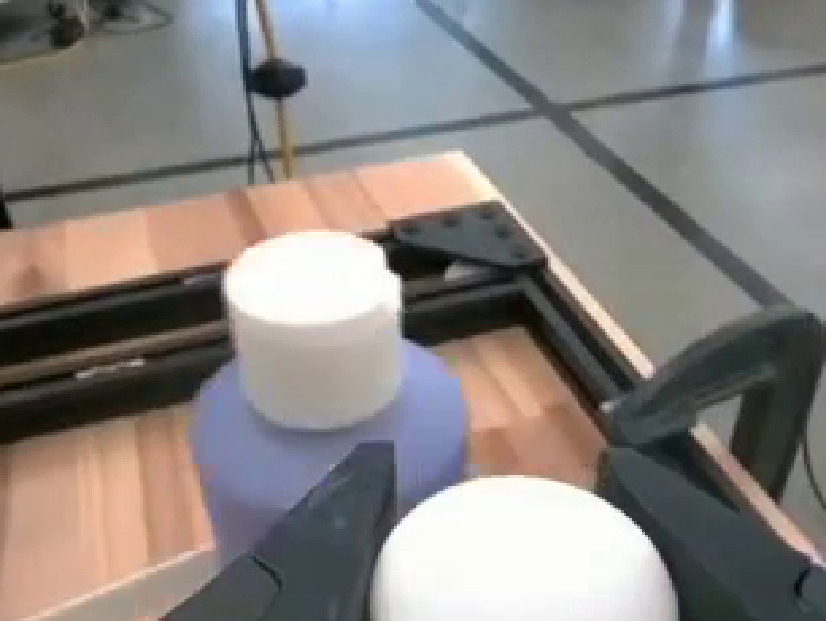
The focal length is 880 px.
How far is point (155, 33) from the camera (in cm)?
344.4
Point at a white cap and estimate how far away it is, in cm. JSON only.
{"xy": [309, 284], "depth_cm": 13.6}
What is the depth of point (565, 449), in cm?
34.6
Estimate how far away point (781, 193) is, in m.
2.286
